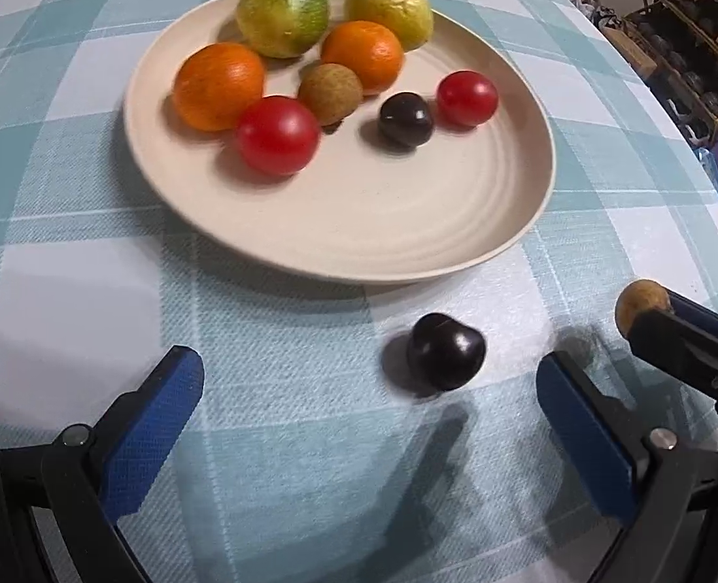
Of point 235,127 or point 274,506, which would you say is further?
point 235,127

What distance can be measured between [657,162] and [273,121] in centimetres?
30.8

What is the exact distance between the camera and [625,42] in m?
1.161

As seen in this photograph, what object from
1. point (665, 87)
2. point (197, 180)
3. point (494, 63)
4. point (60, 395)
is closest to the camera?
point (60, 395)

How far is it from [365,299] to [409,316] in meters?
0.019

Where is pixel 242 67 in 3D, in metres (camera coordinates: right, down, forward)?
(-0.050, -0.092, 0.144)

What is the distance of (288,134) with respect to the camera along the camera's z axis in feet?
0.472

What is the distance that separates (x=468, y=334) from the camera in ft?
0.436

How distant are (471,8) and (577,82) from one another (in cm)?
11.9

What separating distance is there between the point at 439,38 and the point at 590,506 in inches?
10.95

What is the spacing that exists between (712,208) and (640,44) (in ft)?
5.241

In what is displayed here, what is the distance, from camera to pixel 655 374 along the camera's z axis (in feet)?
0.562

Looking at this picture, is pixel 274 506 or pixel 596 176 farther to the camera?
pixel 596 176

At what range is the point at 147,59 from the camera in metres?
0.149

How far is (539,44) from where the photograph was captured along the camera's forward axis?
290mm

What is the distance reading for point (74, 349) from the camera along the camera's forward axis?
0.123 meters

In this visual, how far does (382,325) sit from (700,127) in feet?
5.859

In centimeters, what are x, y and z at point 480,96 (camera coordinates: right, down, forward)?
(6.3, -9.9, 18.3)

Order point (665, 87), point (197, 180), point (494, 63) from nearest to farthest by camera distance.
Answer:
point (197, 180), point (494, 63), point (665, 87)

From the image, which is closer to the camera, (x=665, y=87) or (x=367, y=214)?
(x=367, y=214)

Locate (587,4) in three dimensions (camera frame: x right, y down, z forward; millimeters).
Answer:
(1171, -1407, 1401)

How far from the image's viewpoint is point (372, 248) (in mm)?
161

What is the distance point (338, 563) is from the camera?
0.116m
